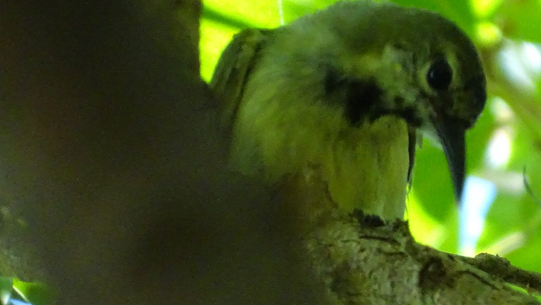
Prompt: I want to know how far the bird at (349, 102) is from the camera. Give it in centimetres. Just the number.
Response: 22.2

